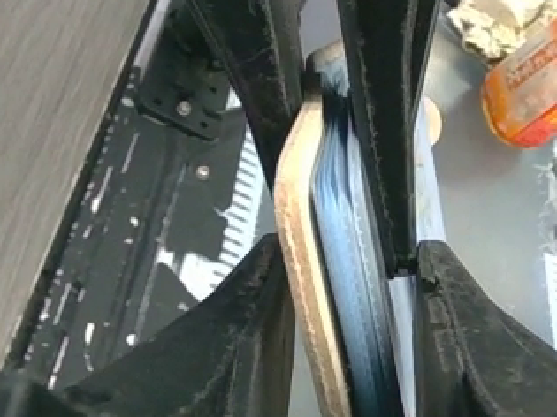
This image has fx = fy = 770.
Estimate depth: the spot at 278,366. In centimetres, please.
12.3 cm.
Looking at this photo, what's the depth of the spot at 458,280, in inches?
4.4 in.
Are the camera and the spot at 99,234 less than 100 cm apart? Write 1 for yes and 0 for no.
1
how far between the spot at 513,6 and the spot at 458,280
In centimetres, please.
85.4 cm.
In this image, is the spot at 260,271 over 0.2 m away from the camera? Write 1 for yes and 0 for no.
0
